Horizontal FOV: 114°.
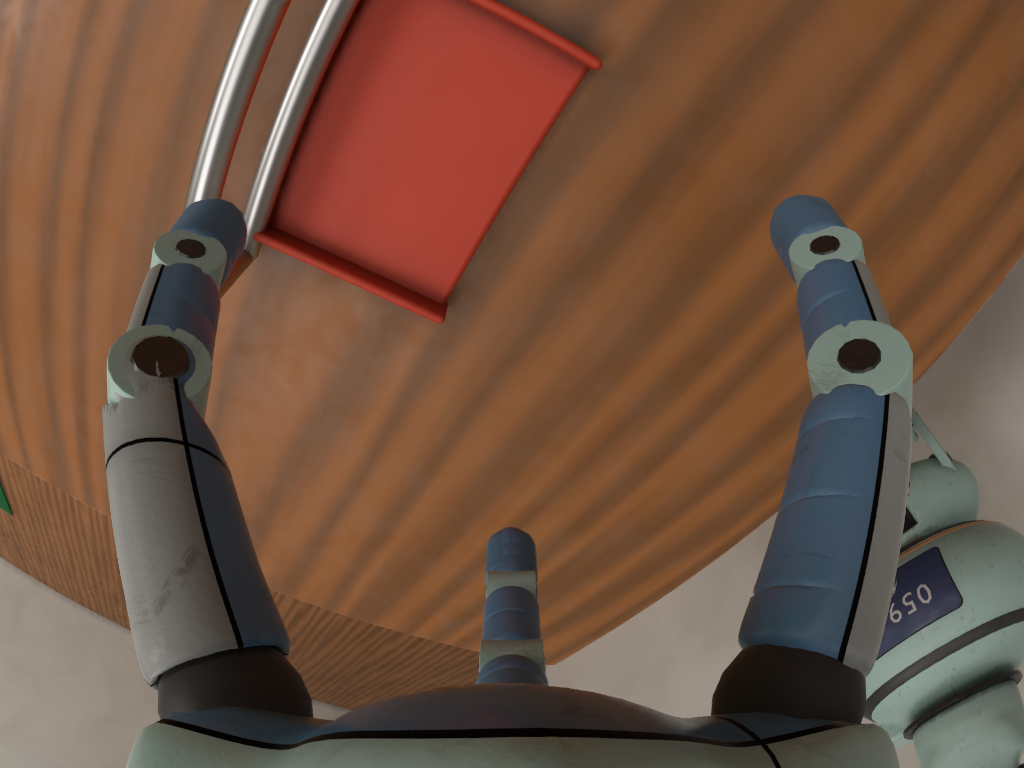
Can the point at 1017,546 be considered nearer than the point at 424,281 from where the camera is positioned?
No

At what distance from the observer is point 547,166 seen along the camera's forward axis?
0.25m

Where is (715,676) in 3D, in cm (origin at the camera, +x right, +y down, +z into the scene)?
(61.5, 88.4, 130.4)

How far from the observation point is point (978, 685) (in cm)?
31.9

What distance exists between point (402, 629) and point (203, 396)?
58.1cm

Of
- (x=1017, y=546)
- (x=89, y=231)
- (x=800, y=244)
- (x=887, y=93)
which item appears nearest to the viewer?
(x=800, y=244)

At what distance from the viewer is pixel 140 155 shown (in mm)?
231

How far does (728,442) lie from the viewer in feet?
1.22

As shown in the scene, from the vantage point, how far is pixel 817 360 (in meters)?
0.07

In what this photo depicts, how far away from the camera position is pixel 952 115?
20.8cm

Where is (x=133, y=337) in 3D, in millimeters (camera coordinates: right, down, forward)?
(-59, -7, 65)

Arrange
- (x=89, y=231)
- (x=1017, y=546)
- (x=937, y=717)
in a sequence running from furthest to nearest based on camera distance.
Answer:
(x=1017, y=546)
(x=937, y=717)
(x=89, y=231)

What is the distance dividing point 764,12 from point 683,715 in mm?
1720

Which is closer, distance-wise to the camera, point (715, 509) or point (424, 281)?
point (424, 281)

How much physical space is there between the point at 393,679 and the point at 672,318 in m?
2.95

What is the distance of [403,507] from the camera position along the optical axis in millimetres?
416

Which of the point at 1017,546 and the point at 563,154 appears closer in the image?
the point at 563,154

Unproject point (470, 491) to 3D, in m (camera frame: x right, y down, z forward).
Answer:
(-0.033, 0.085, 0.402)

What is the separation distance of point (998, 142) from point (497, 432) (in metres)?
0.42

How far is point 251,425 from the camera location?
1.184 feet

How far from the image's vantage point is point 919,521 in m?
0.53

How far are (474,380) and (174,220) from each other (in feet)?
0.72

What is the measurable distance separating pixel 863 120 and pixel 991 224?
15.5 cm
